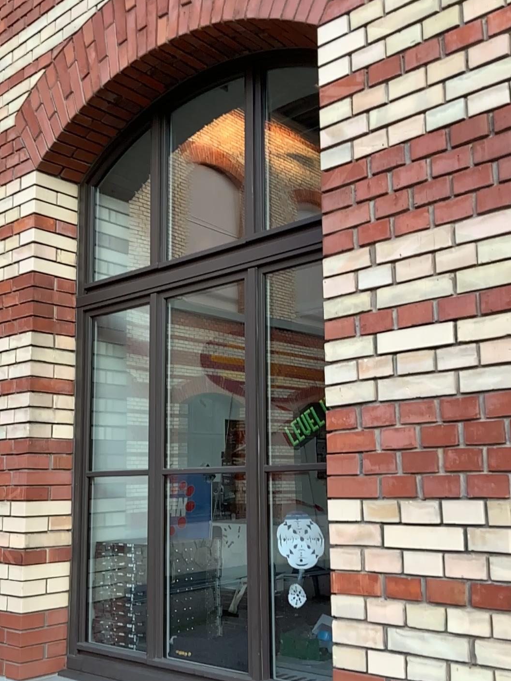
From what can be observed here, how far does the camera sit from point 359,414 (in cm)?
230

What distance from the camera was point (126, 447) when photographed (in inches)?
158

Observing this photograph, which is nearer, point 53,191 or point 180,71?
point 180,71

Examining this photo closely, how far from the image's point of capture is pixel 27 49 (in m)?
3.95

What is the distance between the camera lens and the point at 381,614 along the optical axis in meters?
2.15

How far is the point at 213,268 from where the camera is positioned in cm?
317

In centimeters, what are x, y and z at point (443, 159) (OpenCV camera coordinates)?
(54, -52, 222)

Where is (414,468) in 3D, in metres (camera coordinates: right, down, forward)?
(0.45, 0.36, 2.15)

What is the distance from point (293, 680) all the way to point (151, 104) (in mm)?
2465

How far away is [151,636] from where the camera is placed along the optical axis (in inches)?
131

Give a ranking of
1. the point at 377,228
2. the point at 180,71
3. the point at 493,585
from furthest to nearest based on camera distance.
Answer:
1. the point at 180,71
2. the point at 377,228
3. the point at 493,585

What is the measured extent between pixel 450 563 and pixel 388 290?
2.62ft

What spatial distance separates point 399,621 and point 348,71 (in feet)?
5.55

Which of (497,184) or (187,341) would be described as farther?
(187,341)

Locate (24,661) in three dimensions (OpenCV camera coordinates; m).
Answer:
(-1.04, 1.44, 3.44)

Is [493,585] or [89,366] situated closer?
[493,585]

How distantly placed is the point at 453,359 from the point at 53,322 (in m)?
2.19

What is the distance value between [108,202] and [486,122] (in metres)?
2.42

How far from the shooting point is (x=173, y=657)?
3162mm

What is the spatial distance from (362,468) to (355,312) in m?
0.48

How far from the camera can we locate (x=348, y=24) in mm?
2524

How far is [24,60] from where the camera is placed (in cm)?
396

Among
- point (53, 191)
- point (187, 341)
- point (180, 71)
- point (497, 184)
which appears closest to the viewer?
point (497, 184)
